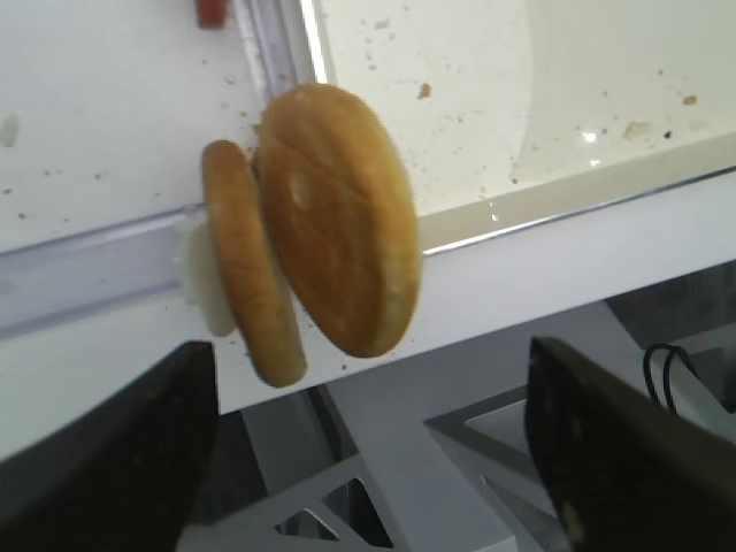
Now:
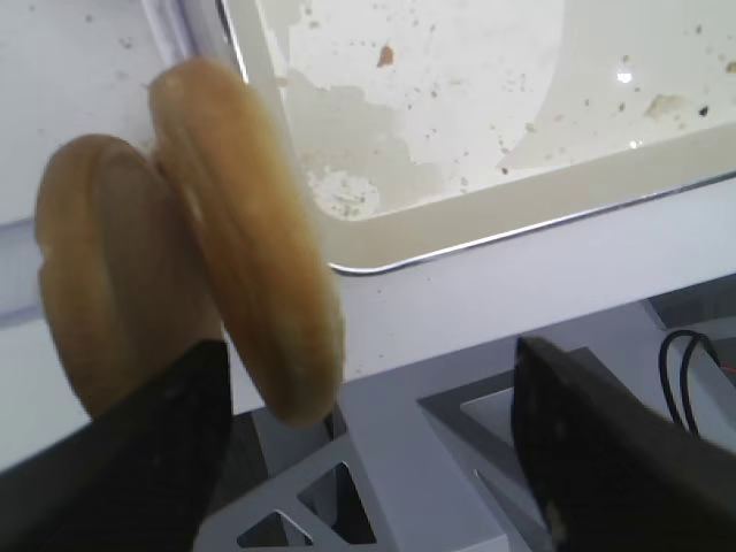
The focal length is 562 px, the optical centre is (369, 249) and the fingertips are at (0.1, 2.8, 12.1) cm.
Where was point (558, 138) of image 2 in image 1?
[556, 155]
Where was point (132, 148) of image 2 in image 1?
[243, 154]
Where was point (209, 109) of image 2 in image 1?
[336, 109]
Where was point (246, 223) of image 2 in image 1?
[364, 181]
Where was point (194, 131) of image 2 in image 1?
[322, 125]
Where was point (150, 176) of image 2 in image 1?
[252, 177]
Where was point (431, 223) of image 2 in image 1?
[460, 220]
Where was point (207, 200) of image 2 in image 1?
[320, 178]
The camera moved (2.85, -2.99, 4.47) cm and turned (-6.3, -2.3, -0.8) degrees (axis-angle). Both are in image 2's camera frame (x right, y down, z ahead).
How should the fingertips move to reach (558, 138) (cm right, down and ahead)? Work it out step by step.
Match in image 1: (556, 155)
Lens distortion: small
Without the rotation = (556, 155) rotated by (6.3, 2.3, 0.8) degrees = (588, 91)
Parallax in y = 91 − 138 = -47 px
Pixels from centre = 91 − 249 = -158 px
Depth = (focal length × move down − pixels from centre × move ahead) ÷ parallax = (562 × (-2.99) − (-158) × 4.47) ÷ (-47) = (-1680.38 − (-706.26)) ÷ (-47) = -974.12 ÷ (-47) = 20.7 cm
Right of the camera = (x − centre x) × depth ÷ focal length = (558 − 369) × 20.7 ÷ 562 = 7.0 cm
Down from the camera = (y − centre y) × depth ÷ focal length = (138 − 249) × 20.7 ÷ 562 = -4.1 cm
Offset = (right, down, depth) − fingertips = (7.0, -4.1, 20.7) − (0.1, 2.8, 12.1) = (6.9, -6.9, 8.6) cm
If I closed now, would that point be between the fingertips? no
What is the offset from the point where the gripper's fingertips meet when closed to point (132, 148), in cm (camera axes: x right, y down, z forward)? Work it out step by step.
Match in image 1: (243, 154)
Lens distortion: small
Without the rotation = (243, 154) rotated by (6.3, 2.3, 0.8) degrees = (265, 88)
Parallax in x = 265 − 132 = 133 px
Pixels from centre = 265 − 369 = -104 px
Depth = (focal length × move right − pixels from centre × move ahead) ÷ parallax = (562 × 2.85 − (-104) × 4.47) ÷ 133 = (1601.7 − (-464.88)) ÷ 133 = 2066.58 ÷ 133 = 15.5 cm
Right of the camera = (x − centre x) × depth ÷ focal length = (132 − 369) × 15.5 ÷ 562 = -6.5 cm
Down from the camera = (y − centre y) × depth ÷ focal length = (148 − 249) × 15.5 ÷ 562 = -2.8 cm
Offset = (right, down, depth) − fingertips = (-6.5, -2.8, 15.5) − (0.1, 2.8, 12.1) = (-6.6, -5.6, 3.4) cm
If I closed now, would that point be between the fingertips? no
